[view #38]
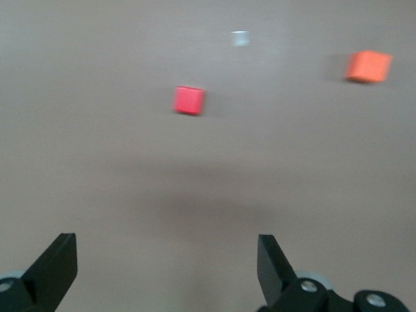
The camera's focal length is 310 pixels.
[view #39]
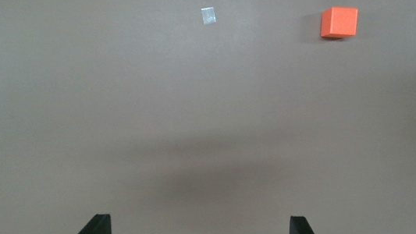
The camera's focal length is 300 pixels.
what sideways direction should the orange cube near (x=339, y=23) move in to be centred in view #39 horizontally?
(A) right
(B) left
(B)
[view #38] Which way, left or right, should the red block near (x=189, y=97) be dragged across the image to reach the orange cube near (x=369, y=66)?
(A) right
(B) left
(A)
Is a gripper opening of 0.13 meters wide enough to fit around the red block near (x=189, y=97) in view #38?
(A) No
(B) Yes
(B)
